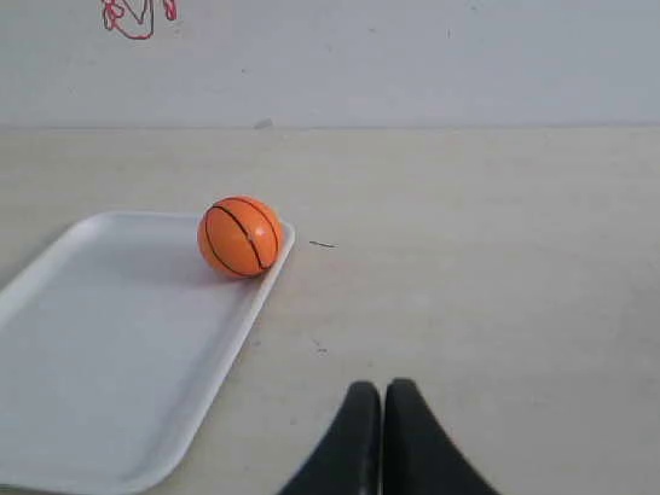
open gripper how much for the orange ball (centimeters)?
6.1 cm
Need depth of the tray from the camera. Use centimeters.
38.1 cm
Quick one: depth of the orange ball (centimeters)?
41.2 cm
